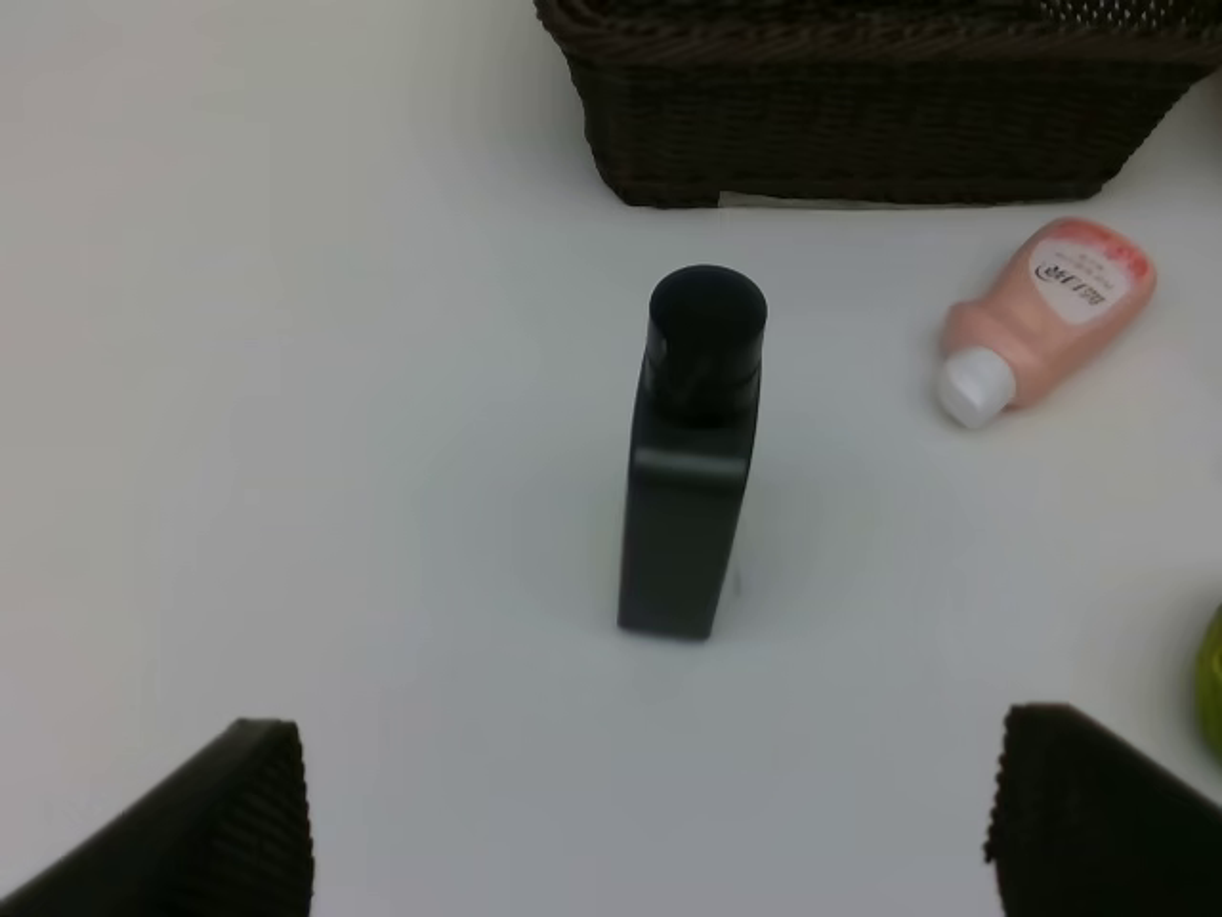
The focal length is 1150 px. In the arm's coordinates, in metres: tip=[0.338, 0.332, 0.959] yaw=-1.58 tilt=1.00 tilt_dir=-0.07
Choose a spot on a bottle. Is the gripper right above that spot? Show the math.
Bottle: at (692, 480)
Spot straight below the gripper: below the picture
Offset right in the picture ≈ 0.030 m
Offset up in the picture ≈ 0.130 m
Picture right, in the arm's axes = (cos(yaw), sin(yaw)) = (cos(-1.58), sin(-1.58)) = (-0.009, -1.000)
Picture up, in the arm's axes = (-sin(yaw), cos(yaw)) = (1.000, -0.009)
Move = offset right · picture right + offset up · picture up = 0.030 · (-0.009, -1.000) + 0.130 · (1.000, -0.009) = (0.130, -0.031) m
New position = tip + move = (0.338, 0.332) + (0.130, -0.031) = (0.468, 0.301) m
Distance to move = √(0.130² + (-0.031)²) = 0.134 m
Lined up (within 0.02 m)? 0.134 ≥ 0.02, so no
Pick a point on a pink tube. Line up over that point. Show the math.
Pink tube: at (1041, 316)
Spot straight below the gripper: below the picture
Offset right in the picture ≈ 0.185 m
Offset up in the picture ≈ 0.263 m
Picture right, in the arm's axes = (cos(yaw), sin(yaw)) = (cos(-1.58), sin(-1.58)) = (-0.009, -1.000)
Picture up, in the arm's axes = (-sin(yaw), cos(yaw)) = (1.000, -0.009)
Move = offset right · picture right + offset up · picture up = 0.185 · (-0.009, -1.000) + 0.263 · (1.000, -0.009) = (0.261, -0.187) m
New position = tip + move = (0.338, 0.332) + (0.261, -0.187) = (0.599, 0.145) m
Distance to move = √(0.261² + (-0.187)²) = 0.321 m
Already lined up (within 0.02 m)? 0.321 ≥ 0.02, so no
